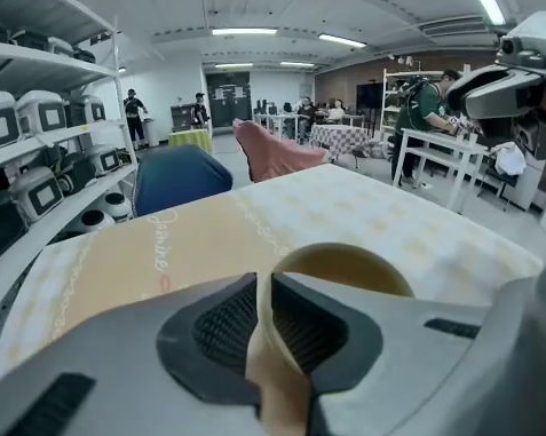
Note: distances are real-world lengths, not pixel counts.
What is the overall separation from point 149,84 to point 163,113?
3.082 feet

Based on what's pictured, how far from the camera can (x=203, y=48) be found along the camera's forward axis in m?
3.04

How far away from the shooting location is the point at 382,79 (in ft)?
10.64

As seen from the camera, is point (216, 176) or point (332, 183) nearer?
point (332, 183)

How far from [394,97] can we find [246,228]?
16.625 feet

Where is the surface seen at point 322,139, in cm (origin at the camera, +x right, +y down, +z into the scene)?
(78.1, -121.1, 246.2)

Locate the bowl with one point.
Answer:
(346, 269)

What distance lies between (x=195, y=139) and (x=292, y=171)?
5.593 ft

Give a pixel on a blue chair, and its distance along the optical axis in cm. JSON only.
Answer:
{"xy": [177, 179], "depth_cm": 66.1}

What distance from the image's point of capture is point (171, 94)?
3495mm

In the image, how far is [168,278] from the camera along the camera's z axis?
0.20m

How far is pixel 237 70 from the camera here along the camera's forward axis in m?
4.16

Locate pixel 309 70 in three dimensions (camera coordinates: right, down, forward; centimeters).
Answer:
(128.8, -484.4, 444.4)

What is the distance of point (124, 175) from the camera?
3.659 feet

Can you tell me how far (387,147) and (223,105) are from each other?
190.11 inches

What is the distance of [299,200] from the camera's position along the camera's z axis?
13.63 inches

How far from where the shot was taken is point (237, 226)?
0.942 ft

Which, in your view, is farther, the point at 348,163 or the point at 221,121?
the point at 221,121

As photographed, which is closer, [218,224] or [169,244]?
[169,244]
